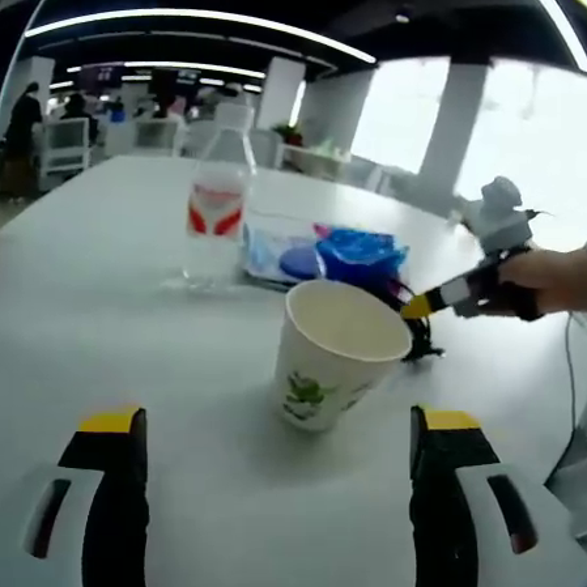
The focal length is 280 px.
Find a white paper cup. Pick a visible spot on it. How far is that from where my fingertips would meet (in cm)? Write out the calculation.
Where the fingertips would meet: pixel (264, 400), depth ≈ 12.4 cm
White paper cup: pixel (343, 337), depth ≈ 18.4 cm
Ahead = object depth - fingertip depth = 18.4 - 12.4 = 6.0 cm
Right of the fingertips ≈ 5.2 cm
Down from the fingertips ≈ -2.0 cm
Total distance = √(ahead² + right² + down²) = √(6.0² + 5.2² + (-2.0)²) = 8.2 cm
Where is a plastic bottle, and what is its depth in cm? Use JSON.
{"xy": [224, 173], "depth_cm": 20.9}
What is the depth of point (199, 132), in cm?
117.1
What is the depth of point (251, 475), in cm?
13.6
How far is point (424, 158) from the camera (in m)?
2.65
